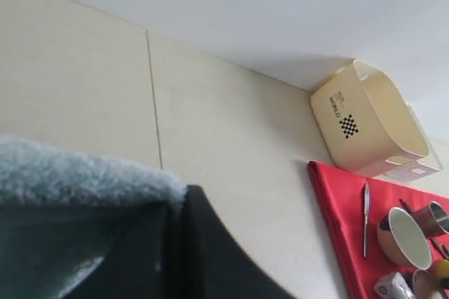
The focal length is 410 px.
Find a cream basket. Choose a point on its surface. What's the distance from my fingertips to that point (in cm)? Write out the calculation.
Where the fingertips would meet: at (176, 216), depth ≈ 12.0 cm
Cream basket: at (361, 119), depth ≈ 91.1 cm
Ahead = object depth - fingertip depth = 91.1 - 12.0 = 79.1 cm
Right of the fingertips ≈ 40.1 cm
Down from the fingertips ≈ -0.3 cm
Total distance = sqrt(ahead^2 + right^2 + down^2) = sqrt(79.1^2 + 40.1^2 + (-0.3)^2) = 88.7 cm
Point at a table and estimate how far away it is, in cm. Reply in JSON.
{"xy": [36, 48], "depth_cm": 64.1}
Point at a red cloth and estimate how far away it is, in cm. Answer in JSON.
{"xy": [335, 233], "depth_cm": 81.3}
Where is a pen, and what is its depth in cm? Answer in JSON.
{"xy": [366, 216], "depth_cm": 90.6}
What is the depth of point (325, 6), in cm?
83.0
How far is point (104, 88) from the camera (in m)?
0.676
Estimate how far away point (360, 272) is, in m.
0.795
